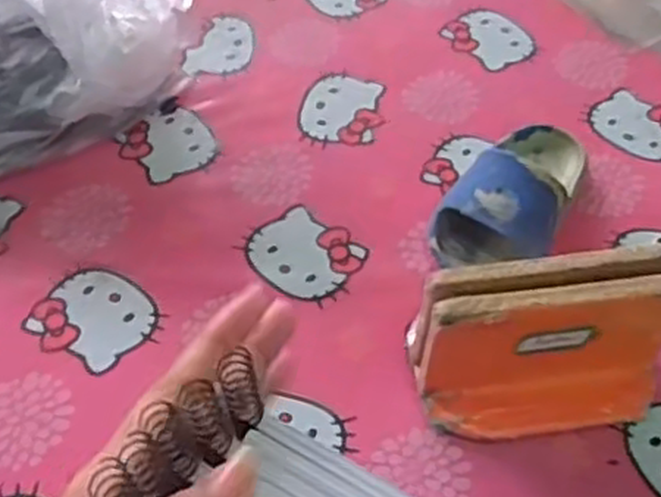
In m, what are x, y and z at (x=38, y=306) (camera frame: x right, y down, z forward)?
(-0.208, 0.040, 0.601)

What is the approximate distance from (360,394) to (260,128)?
250mm

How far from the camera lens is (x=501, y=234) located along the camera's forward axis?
0.602 meters

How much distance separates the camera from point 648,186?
0.683m

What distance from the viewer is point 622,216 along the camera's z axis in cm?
66.4

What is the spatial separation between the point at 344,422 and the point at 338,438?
0.49 inches

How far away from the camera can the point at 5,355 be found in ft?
1.893

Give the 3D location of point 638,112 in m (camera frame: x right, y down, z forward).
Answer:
(0.272, -0.121, 0.725)

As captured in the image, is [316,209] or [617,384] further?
[316,209]

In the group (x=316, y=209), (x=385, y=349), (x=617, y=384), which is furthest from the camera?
(x=316, y=209)

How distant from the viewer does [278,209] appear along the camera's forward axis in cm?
65.2

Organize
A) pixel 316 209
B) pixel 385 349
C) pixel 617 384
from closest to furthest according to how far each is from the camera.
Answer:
pixel 617 384
pixel 385 349
pixel 316 209

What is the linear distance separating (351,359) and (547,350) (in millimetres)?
141

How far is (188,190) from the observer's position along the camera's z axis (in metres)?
0.663

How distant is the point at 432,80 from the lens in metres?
0.742

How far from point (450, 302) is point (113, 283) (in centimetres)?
26.2

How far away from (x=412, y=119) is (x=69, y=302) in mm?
317

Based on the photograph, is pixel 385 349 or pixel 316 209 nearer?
pixel 385 349

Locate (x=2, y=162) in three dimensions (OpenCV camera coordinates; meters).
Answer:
(-0.259, -0.069, 0.652)

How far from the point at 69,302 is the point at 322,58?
0.315m

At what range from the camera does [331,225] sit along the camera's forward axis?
647 millimetres

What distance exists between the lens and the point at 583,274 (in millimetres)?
500
